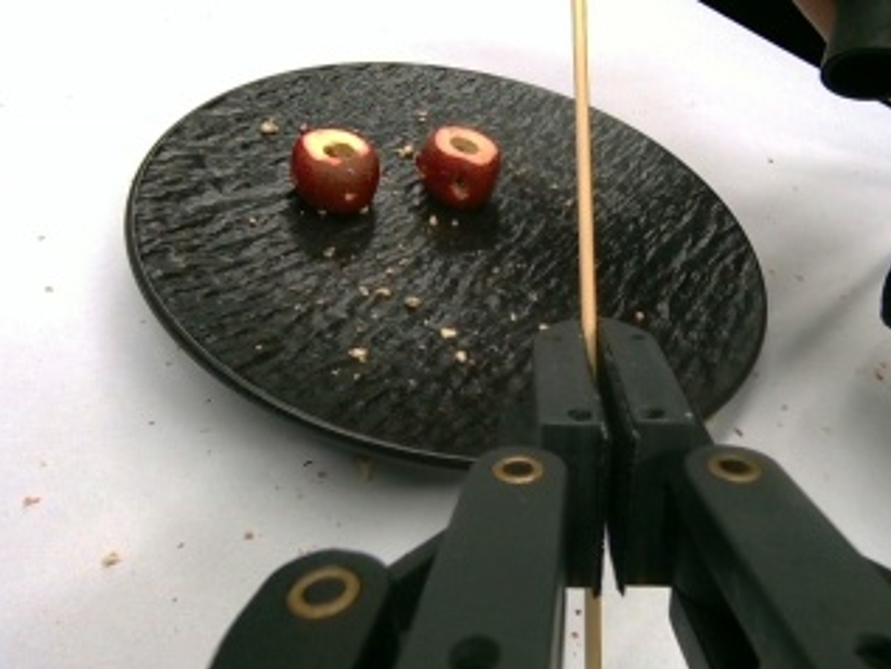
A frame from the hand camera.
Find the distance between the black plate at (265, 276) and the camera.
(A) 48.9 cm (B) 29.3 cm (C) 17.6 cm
C
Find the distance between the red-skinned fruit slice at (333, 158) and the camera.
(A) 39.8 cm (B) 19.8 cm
B
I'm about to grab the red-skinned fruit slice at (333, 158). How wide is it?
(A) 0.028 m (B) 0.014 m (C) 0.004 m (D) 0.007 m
A
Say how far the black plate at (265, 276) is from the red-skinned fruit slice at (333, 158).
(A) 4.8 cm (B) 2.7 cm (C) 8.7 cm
A
